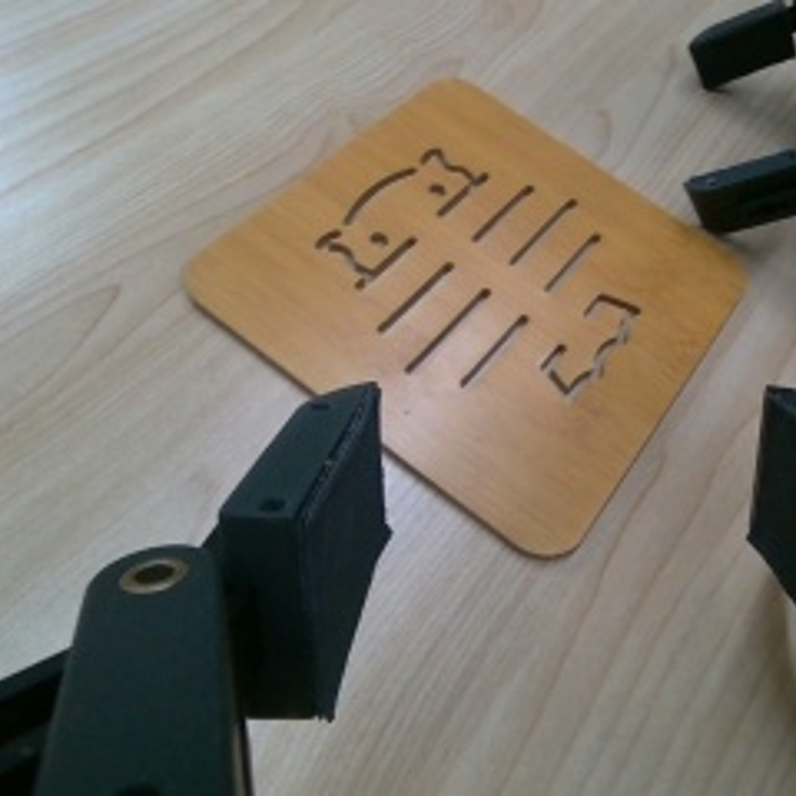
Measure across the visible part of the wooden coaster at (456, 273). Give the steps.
True size ≈ 13.9 cm
Edge pixels: (316, 170), (656, 425)
Size in pixels = √((656 − 316)² + (425 − 170)²) = 425 px
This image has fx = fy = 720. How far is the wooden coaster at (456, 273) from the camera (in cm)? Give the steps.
Depth = focal length × true size ÷ size in pixels = 720 × 13.9 ÷ 425 = 23.5 cm
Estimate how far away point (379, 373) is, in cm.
21.0
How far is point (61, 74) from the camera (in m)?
0.242
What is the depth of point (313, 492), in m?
0.077
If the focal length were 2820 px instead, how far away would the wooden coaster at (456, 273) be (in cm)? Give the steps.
Depth = focal length × true size ÷ size in pixels = 2820 × 13.9 ÷ 425 = 92.2 cm
